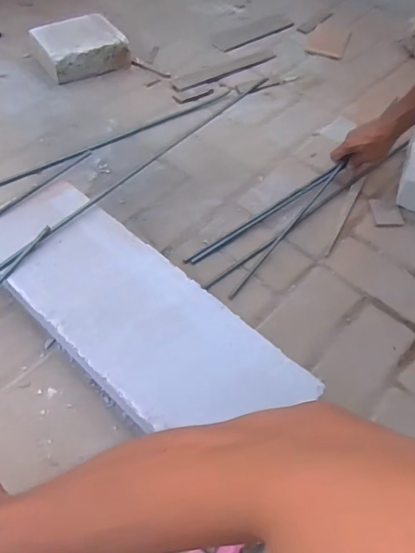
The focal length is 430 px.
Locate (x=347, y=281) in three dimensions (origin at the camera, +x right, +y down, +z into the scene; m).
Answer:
(0.243, 0.009, 0.749)

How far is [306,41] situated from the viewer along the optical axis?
3.835 ft

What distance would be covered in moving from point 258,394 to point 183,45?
0.945m

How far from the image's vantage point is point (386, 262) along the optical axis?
0.776m

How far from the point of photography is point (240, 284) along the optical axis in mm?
731

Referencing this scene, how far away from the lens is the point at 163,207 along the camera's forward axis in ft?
2.702

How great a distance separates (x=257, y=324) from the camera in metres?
0.687

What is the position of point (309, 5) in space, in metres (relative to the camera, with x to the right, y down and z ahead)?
(0.287, -0.761, 1.206)

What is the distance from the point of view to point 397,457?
7.13 inches

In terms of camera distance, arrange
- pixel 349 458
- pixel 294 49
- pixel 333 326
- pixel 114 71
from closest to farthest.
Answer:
pixel 349 458, pixel 333 326, pixel 114 71, pixel 294 49

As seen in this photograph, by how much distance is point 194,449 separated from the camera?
224mm

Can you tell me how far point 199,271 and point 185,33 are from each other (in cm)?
74.8

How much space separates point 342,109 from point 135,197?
1.741 ft

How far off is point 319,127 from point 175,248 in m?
0.451

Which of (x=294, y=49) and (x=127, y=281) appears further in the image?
(x=294, y=49)

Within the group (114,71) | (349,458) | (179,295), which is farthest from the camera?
(114,71)

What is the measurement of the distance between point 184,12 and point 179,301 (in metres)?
0.944

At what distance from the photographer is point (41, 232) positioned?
671mm

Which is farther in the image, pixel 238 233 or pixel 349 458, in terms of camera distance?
pixel 238 233

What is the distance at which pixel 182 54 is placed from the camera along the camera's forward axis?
1095 millimetres

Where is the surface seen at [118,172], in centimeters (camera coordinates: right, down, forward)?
(-17.8, -21.0, 86.3)

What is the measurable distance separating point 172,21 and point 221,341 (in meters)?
0.966

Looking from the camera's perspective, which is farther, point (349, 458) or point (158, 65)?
point (158, 65)
